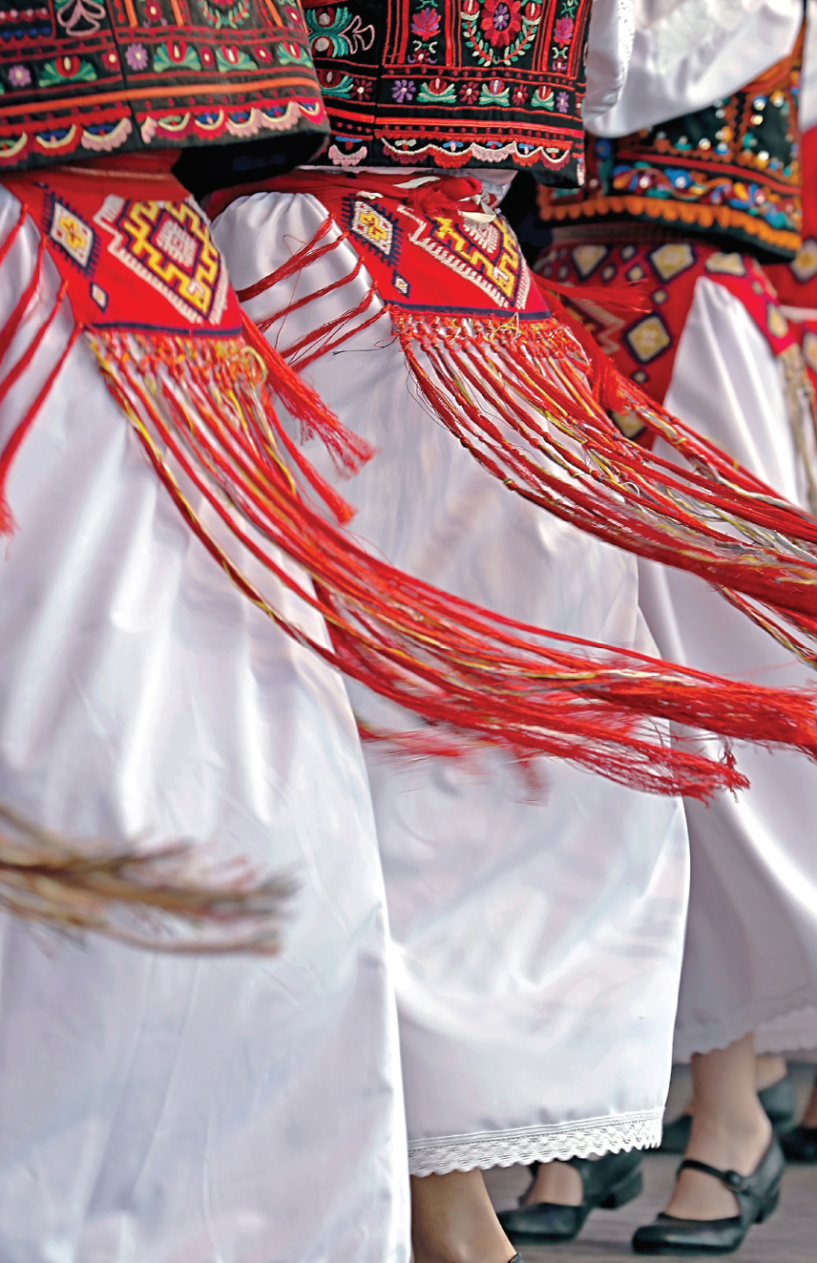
Between the spot at column 73, row 915 and the red fabric at column 419, row 238, the one lying at greater depth is the red fabric at column 419, row 238.
From the viewpoint of this photo, the white fabric at column 480, row 837 is 1.98 metres away.
The direct distance between the spot at column 73, row 915 and the red fabric at column 419, row 238 works out to 0.77 metres.
The z-distance from the camera to the spot at column 521, row 1030 is 1.91 metres.
